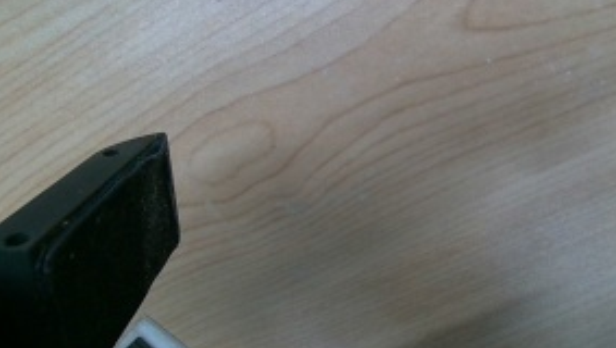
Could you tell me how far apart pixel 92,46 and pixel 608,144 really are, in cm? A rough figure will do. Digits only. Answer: 13
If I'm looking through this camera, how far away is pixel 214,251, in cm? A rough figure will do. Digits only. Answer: 14
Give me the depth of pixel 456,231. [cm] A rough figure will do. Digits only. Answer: 12
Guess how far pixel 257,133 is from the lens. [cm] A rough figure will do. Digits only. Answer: 13
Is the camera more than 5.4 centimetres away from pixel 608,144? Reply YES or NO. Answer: YES
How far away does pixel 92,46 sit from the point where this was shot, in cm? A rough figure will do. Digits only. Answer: 13
